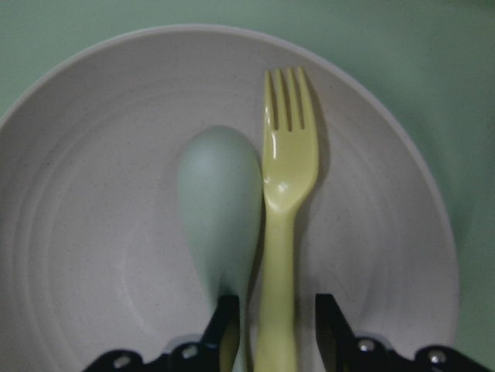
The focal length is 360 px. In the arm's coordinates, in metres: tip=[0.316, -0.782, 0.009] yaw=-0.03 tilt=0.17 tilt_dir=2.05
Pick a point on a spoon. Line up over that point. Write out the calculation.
Spoon: pixel (218, 194)
Where the gripper would land: (275, 316)
Error right in the image: about -0.022 m
Error up in the image: about 0.054 m
Image right, in the arm's axes = (cos(yaw), sin(yaw)) = (cos(-0.03), sin(-0.03)) = (1.000, -0.030)
Image up, in the arm's axes = (-sin(yaw), cos(yaw)) = (0.030, 1.000)
Move = error right * image right + error up * image up = -0.022 * (1.000, -0.030) + 0.054 * (0.030, 1.000) = (-0.020, 0.055) m
New position = tip + move = (0.316, -0.782) + (-0.020, 0.055) = (0.296, -0.727) m
Distance to move = sqrt((-0.020)^2 + 0.055^2) = 0.059 m
Lined up to begin with (within 0.02 m)? 0.059 >= 0.02, so no
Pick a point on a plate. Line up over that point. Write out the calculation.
Plate: pixel (93, 232)
Where the gripper would land: (275, 316)
Error right in the image: about -0.081 m
Error up in the image: about 0.039 m
Image right, in the arm's axes = (cos(yaw), sin(yaw)) = (cos(-0.03), sin(-0.03)) = (1.000, -0.030)
Image up, in the arm's axes = (-sin(yaw), cos(yaw)) = (0.030, 1.000)
Move = error right * image right + error up * image up = -0.081 * (1.000, -0.030) + 0.039 * (0.030, 1.000) = (-0.080, 0.041) m
New position = tip + move = (0.316, -0.782) + (-0.080, 0.041) = (0.236, -0.741) m
Distance to move = sqrt((-0.080)^2 + 0.041^2) = 0.090 m
Lined up to begin with (within 0.02 m)? 0.090 >= 0.02, so no
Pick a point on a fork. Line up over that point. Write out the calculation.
Fork: pixel (288, 167)
Where the gripper would land: (275, 316)
Error right in the image: about 0.007 m
Error up in the image: about 0.065 m
Image right, in the arm's axes = (cos(yaw), sin(yaw)) = (cos(-0.03), sin(-0.03)) = (1.000, -0.030)
Image up, in the arm's axes = (-sin(yaw), cos(yaw)) = (0.030, 1.000)
Move = error right * image right + error up * image up = 0.007 * (1.000, -0.030) + 0.065 * (0.030, 1.000) = (0.009, 0.065) m
New position = tip + move = (0.316, -0.782) + (0.009, 0.065) = (0.325, -0.717) m
Distance to move = sqrt(0.009^2 + 0.065^2) = 0.066 m
Lined up to begin with (within 0.02 m)? 0.066 >= 0.02, so no
